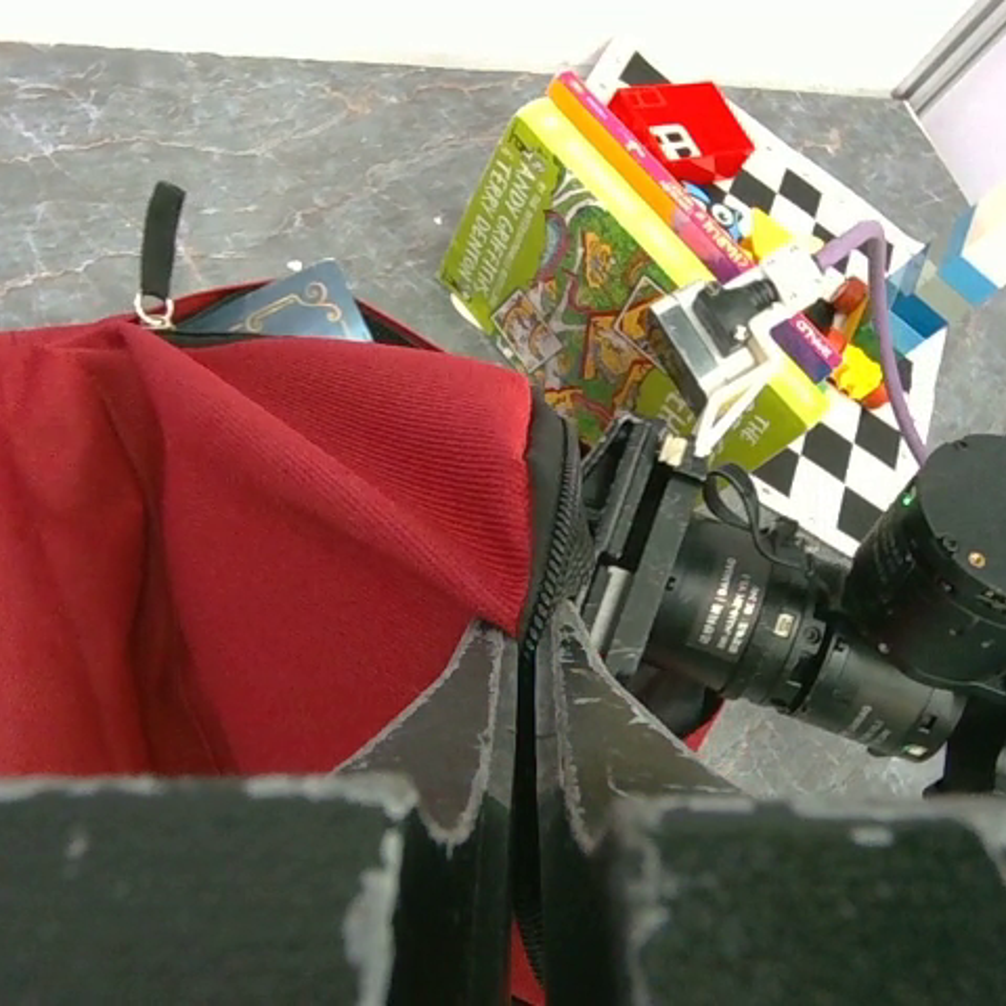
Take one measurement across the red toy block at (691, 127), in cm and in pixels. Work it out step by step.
Physical size ≈ 8.7 cm
Endpoints: (650, 86), (736, 172)
Size in pixels = √((736 − 650)² + (172 − 86)²) = 122 px
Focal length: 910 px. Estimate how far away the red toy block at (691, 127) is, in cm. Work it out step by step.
Distance = focal length × physical size / size in pixels = 910 × 8.7 / 122 = 64.9 cm
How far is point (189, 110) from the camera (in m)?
0.495
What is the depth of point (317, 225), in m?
0.500
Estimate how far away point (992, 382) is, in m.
0.717
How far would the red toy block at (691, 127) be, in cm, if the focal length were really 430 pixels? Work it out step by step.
Distance = focal length × physical size / size in pixels = 430 × 8.7 / 122 = 30.7 cm
